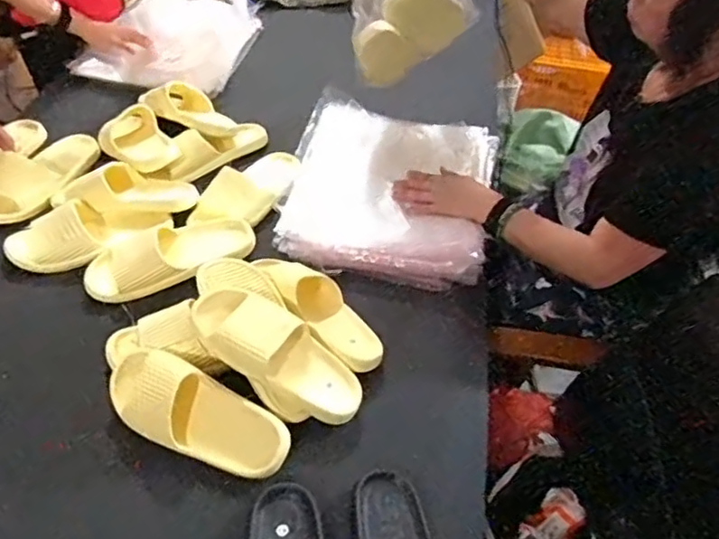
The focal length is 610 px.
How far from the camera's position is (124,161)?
109.7 centimetres

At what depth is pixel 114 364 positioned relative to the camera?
0.841 metres

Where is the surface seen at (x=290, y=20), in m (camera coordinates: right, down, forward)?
(-0.178, -0.641, 1.581)

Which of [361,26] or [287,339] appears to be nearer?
[287,339]

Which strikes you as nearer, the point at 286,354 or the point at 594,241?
the point at 286,354

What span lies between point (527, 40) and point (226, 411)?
73.51 inches

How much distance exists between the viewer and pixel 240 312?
81.6 cm

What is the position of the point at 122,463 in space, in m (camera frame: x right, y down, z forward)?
(-0.301, 0.246, 0.780)

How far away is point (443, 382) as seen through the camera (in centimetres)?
100.8

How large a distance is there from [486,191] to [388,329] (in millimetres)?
326

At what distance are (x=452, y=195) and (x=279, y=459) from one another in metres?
0.602

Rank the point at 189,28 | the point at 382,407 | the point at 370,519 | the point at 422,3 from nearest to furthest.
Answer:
the point at 370,519, the point at 382,407, the point at 422,3, the point at 189,28

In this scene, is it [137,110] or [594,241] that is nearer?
[594,241]

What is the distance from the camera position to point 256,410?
771 millimetres

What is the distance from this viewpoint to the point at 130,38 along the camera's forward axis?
1385 mm

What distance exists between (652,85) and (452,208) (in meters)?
0.380

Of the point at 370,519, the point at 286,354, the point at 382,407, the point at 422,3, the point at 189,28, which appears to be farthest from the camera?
the point at 189,28

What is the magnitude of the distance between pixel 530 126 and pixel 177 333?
1588 millimetres

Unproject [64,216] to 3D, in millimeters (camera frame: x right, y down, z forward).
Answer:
(-470, -84, 977)

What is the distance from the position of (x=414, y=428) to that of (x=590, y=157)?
1.856 feet

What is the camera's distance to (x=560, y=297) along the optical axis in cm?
119.6

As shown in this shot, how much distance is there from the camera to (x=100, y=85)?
54.37 inches

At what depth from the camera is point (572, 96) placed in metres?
2.499
